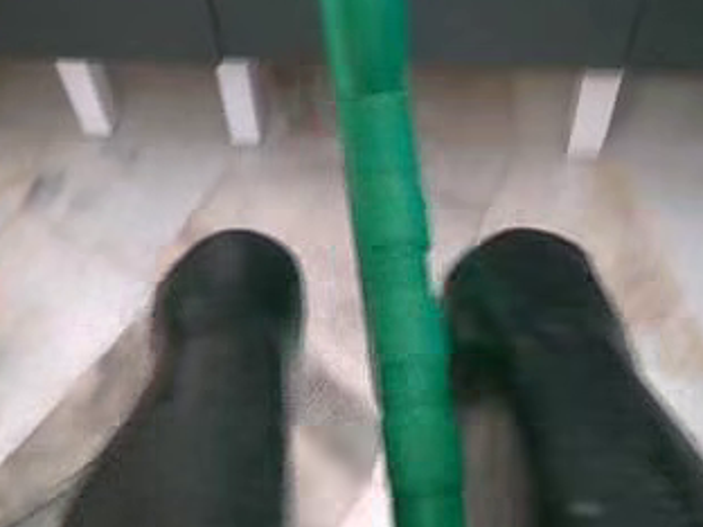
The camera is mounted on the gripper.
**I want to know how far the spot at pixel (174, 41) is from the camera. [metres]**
0.827 m

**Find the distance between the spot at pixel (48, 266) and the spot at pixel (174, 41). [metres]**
0.293 m

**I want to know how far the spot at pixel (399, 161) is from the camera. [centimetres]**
7.4 cm

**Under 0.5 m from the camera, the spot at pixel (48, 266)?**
no

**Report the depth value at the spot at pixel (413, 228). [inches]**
2.9 in

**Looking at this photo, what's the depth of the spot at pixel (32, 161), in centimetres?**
103.6 cm

